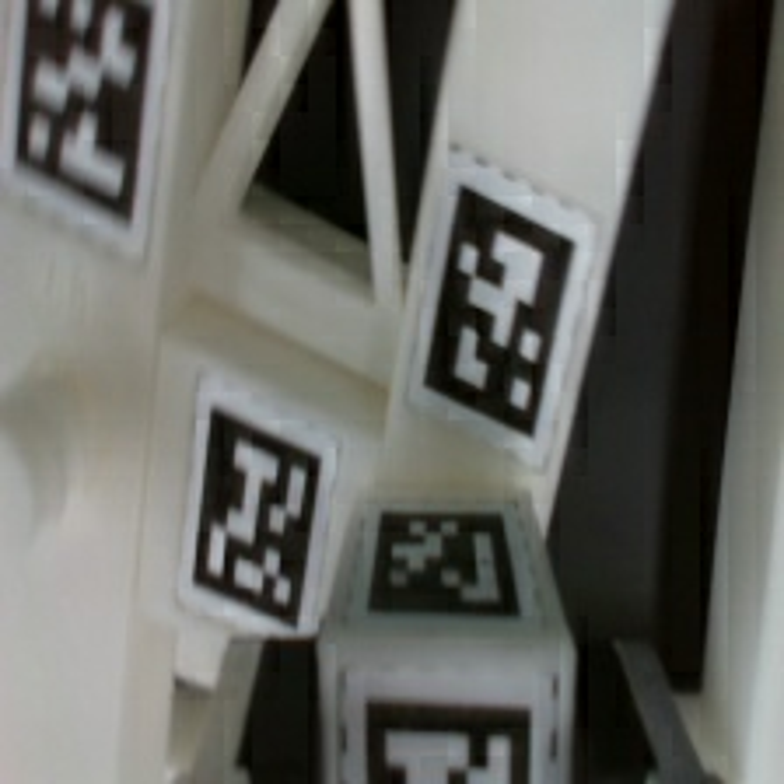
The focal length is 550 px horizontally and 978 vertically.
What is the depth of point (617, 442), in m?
0.197
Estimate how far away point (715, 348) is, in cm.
19.1
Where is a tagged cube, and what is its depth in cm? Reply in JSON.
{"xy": [446, 656], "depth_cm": 6.2}
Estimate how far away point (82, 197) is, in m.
0.090
